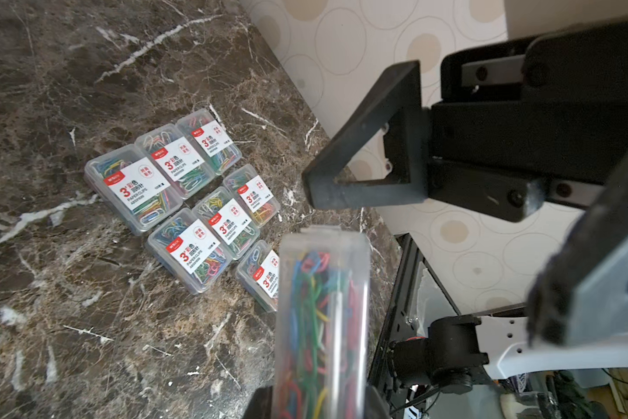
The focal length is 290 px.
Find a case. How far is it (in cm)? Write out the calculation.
Position in the image: (129, 180)
Opposite edges: (110, 206), (155, 164)
Size in pixels = √((155 − 110)² + (206 − 164)²) = 62 px
Real size ≈ 5.5 cm
Distance from the camera = focal length × real size ÷ size in pixels = 290 × 5.5 ÷ 62 = 25.7 cm
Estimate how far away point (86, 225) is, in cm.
25.2
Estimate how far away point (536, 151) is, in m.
0.12
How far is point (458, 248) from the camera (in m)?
0.69
